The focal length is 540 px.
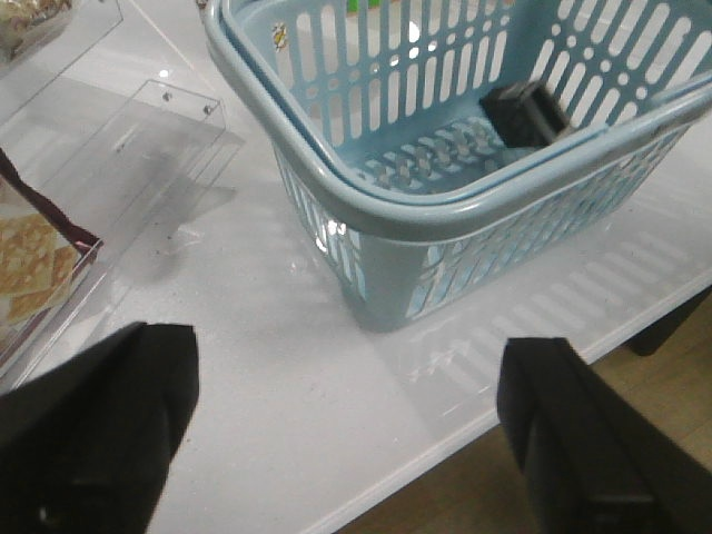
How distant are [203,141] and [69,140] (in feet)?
0.405

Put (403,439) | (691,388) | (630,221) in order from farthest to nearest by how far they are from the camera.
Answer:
(691,388) → (630,221) → (403,439)

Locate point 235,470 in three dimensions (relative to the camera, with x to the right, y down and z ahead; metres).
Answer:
(-0.077, 0.144, 0.347)

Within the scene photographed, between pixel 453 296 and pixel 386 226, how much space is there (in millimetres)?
180

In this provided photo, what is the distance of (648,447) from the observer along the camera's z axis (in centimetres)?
7.6

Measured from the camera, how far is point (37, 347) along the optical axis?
390 mm

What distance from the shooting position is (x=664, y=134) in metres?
0.291

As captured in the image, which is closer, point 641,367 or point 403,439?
point 403,439

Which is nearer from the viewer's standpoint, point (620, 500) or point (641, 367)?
point (620, 500)

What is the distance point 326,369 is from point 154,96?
1.118 feet

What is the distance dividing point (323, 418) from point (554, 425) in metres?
0.303

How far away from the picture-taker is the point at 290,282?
427 millimetres

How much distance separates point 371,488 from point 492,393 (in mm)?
104

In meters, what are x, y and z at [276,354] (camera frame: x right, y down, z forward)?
(-0.058, 0.080, 0.392)

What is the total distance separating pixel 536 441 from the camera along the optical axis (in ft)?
0.288

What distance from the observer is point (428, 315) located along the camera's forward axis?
40.8cm

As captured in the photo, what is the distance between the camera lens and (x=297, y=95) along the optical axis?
42.0cm

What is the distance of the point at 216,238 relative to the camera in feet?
1.476

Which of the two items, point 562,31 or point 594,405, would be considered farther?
point 562,31

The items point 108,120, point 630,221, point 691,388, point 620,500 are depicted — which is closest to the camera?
point 620,500

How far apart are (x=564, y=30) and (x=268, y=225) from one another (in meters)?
0.296

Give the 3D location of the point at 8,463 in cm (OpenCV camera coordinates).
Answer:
(-4.2, 2.6, 6.6)

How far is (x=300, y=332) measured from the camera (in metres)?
0.402
